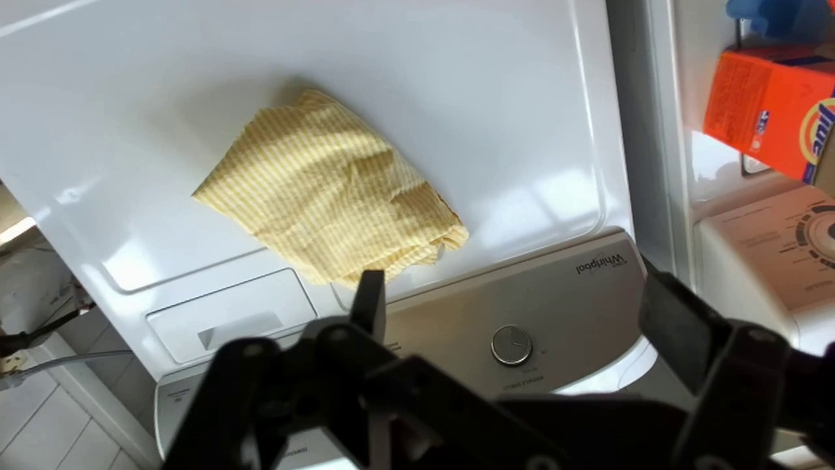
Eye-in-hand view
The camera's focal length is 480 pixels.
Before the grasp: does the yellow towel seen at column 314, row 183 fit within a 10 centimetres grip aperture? no
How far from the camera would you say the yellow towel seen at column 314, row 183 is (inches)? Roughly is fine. Estimated at 21 inches.
